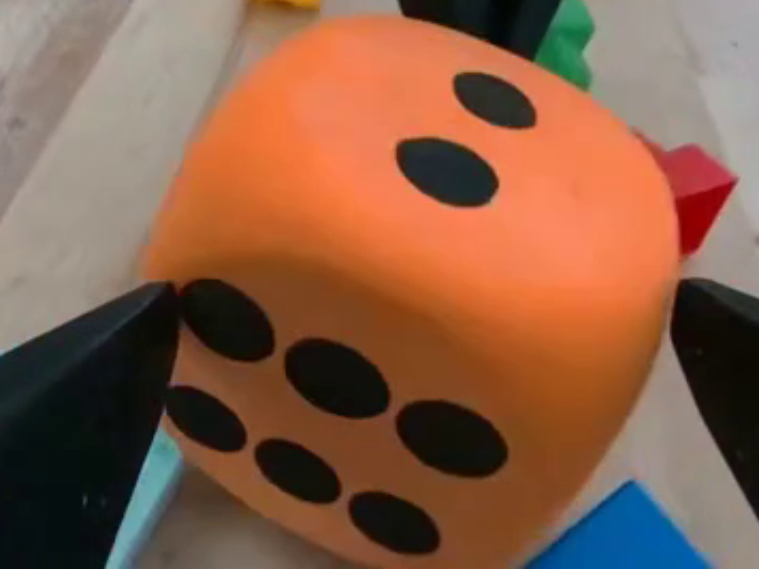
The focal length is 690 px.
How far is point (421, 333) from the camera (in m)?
0.090
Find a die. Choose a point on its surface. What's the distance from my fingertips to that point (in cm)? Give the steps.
Where the fingertips would meet: at (424, 305), depth: about 10.9 cm
Die: at (418, 293), depth: about 8.8 cm
Ahead = object depth - fingertip depth = 8.8 - 10.9 = -2.1 cm
Right of the fingertips: about -0.3 cm
Down from the fingertips: about -0.5 cm
Distance = sqrt(ahead^2 + right^2 + down^2) = sqrt((-2.1)^2 + (-0.3)^2 + (-0.5)^2) = 2.2 cm
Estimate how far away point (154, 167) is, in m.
0.214
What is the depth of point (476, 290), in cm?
8.7
